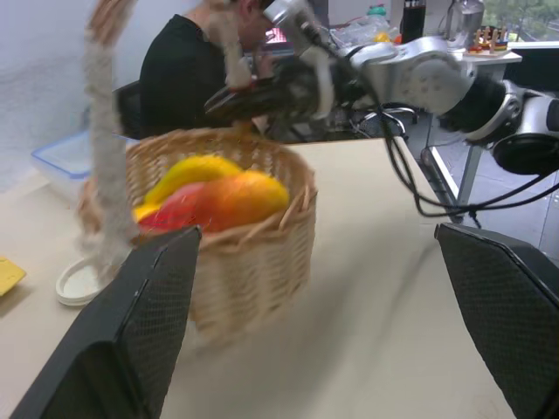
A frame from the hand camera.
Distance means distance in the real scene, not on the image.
The distance separating the spot at pixel (376, 289) and the spot at pixel (531, 288) is roughly 332 mm.
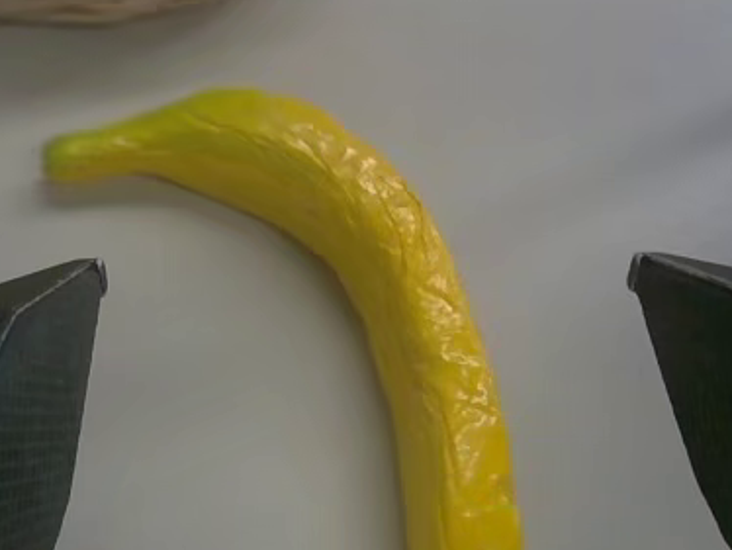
The distance separating the spot at pixel (0, 478) and the spot at pixel (408, 294) is roughly 131 mm.
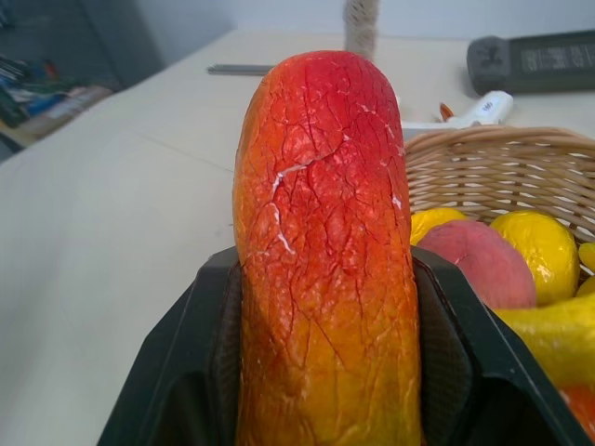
The distance separating the spot at pixel (345, 354) and the spot at pixel (582, 329) is roughly 128 mm.
